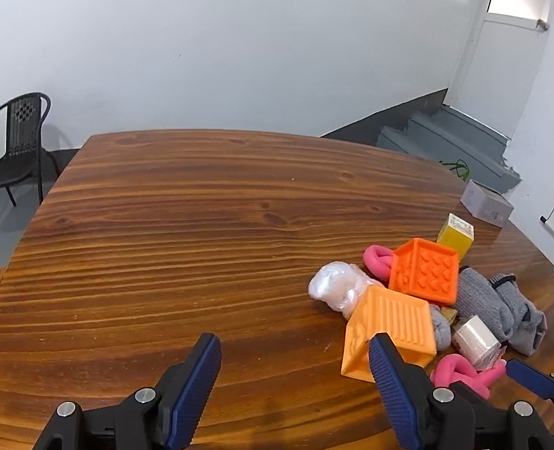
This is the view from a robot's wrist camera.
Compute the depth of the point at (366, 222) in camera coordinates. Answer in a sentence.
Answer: Measured from the camera, the point at (366, 222) is 1.3 feet away.
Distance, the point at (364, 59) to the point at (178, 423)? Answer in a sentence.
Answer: Taking depth into account, the point at (364, 59) and the point at (178, 423) are 6.6 feet apart.
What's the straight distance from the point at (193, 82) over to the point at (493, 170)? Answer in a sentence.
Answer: The Euclidean distance from the point at (193, 82) to the point at (493, 170) measures 5.8 feet.
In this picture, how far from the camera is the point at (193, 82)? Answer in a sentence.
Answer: In camera coordinates, the point at (193, 82) has a depth of 5.0 feet.
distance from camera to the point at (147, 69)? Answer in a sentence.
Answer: The point at (147, 69) appears at a camera distance of 4.6 feet.
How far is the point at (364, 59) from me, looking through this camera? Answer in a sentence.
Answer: Along the camera's viewing axis, the point at (364, 59) is 5.3 feet out.
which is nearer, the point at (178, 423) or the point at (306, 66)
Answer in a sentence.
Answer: In this photo, of the point at (178, 423) and the point at (306, 66), the one closer to the camera is the point at (178, 423).
